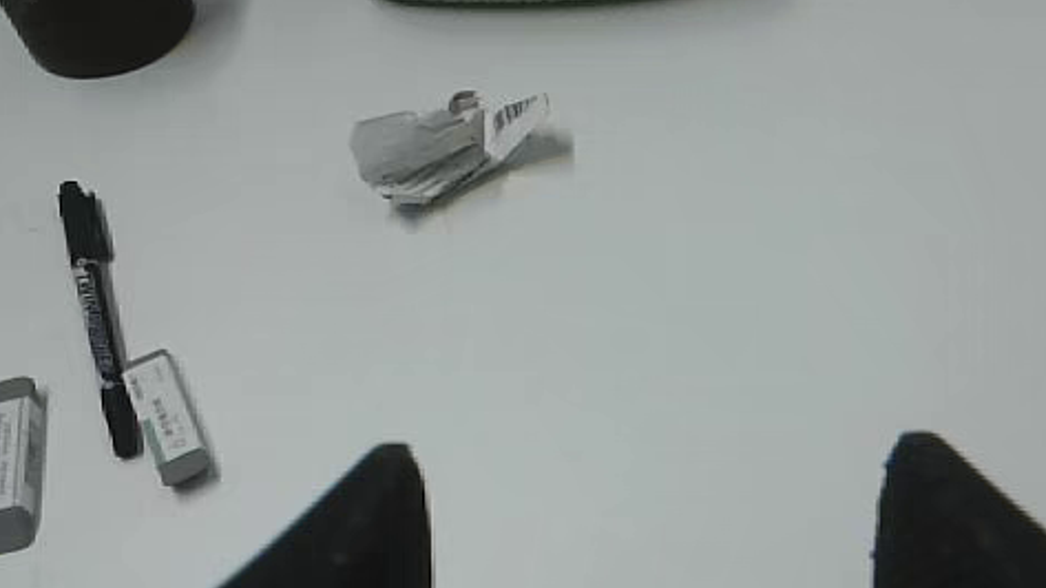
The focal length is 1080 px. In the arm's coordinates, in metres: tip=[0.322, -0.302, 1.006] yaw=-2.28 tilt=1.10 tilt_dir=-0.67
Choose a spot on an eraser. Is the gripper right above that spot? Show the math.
Eraser: at (169, 418)
Where the gripper would land: below the image
Offset right in the image ≈ -0.171 m
Offset up in the image ≈ 0.143 m
Image right, in the arm's axes = (cos(yaw), sin(yaw)) = (cos(-2.28), sin(-2.28)) = (-0.651, -0.759)
Image up, in the arm's axes = (-sin(yaw), cos(yaw)) = (0.759, -0.651)
Move = offset right × image right + offset up × image up = -0.171 × (-0.651, -0.759) + 0.143 × (0.759, -0.651) = (0.220, 0.037) m
Target = tip + move = (0.322, -0.302) + (0.220, 0.037) = (0.542, -0.265) m
Length of the move = √(0.220² + 0.037²) = 0.223 m
Lined up (within 0.02 m)? 0.223 ≥ 0.02, so no
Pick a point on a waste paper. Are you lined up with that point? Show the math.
Waste paper: at (447, 147)
Where the gripper would land: below the image
Offset right in the image ≈ -0.090 m
Offset up in the image ≈ 0.258 m
Image right, in the arm's axes = (cos(yaw), sin(yaw)) = (cos(-2.28), sin(-2.28)) = (-0.651, -0.759)
Image up, in the arm's axes = (-sin(yaw), cos(yaw)) = (0.759, -0.651)
Move = offset right × image right + offset up × image up = -0.090 × (-0.651, -0.759) + 0.258 × (0.759, -0.651) = (0.254, -0.100) m
Target = tip + move = (0.322, -0.302) + (0.254, -0.100) = (0.576, -0.402) m
Length of the move = √(0.254² + (-0.100)²) = 0.273 m
Lined up (within 0.02 m)? 0.273 ≥ 0.02, so no
